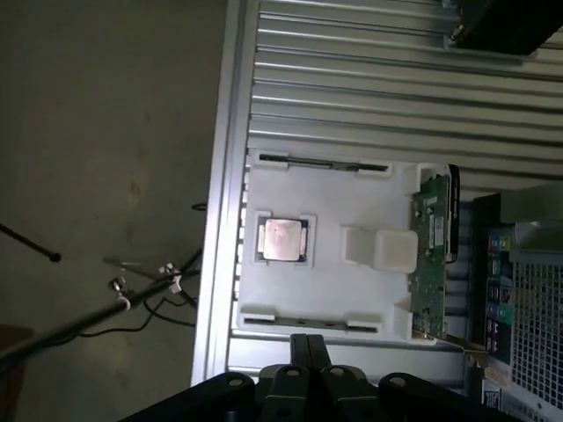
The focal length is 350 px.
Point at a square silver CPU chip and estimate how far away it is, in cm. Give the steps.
Position in the image: (282, 236)
Endpoints: (258, 238), (305, 241)
Apparent size = sqrt((305 - 258)^2 + (241 - 238)^2) = 47 px
Real size ≈ 4.9 cm
Depth = focal length * real size / apparent size = 350 * 4.9 / 47 = 36.5 cm
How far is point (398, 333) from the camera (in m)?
0.359
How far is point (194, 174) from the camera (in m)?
1.236
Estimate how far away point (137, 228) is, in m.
1.222
